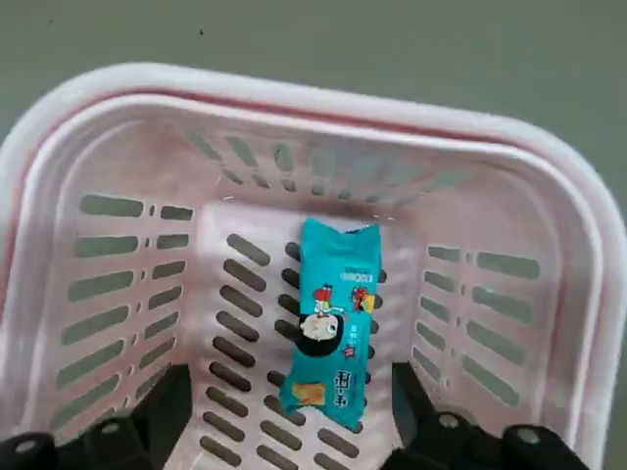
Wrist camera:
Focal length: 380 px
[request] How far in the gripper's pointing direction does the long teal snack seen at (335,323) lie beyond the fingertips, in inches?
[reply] Around 3.0in forward.
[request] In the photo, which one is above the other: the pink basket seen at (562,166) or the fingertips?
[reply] The pink basket seen at (562,166) appears above the fingertips in the photo.
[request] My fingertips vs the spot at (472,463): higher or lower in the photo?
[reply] In the photo, the fingertips appear higher than the spot at (472,463).
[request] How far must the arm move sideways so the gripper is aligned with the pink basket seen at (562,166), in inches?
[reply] Probably 3.3in to the right.
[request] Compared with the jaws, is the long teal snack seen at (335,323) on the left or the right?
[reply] Confirmed: right.
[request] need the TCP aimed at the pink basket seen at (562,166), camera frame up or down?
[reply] I'd say up.
